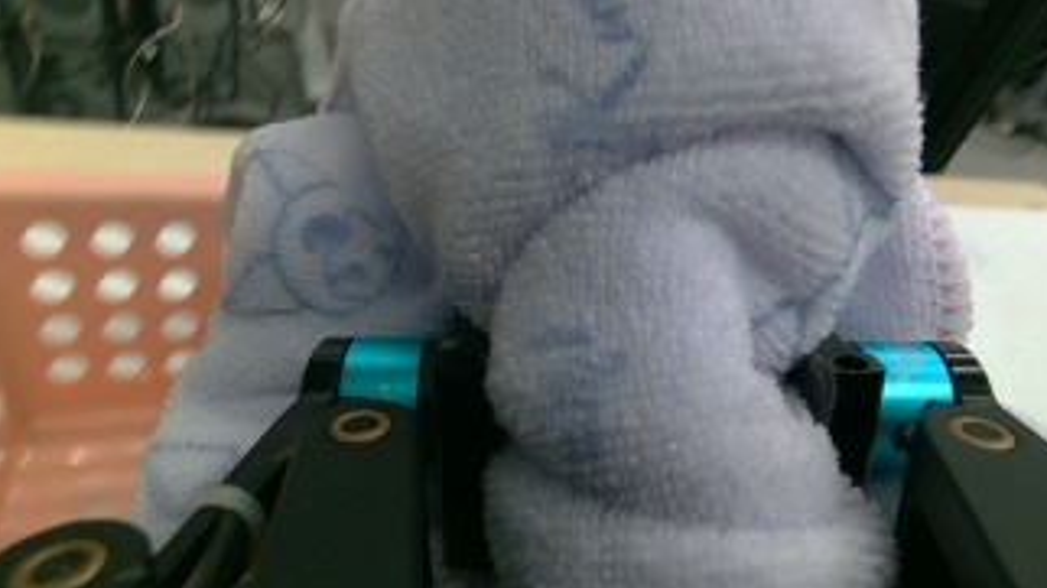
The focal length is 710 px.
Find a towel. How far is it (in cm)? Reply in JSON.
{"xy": [599, 164], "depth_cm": 7.2}
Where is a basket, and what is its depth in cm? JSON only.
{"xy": [43, 277], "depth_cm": 19.0}
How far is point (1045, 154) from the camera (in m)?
2.919
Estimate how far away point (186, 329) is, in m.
0.216
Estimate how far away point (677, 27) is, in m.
0.069
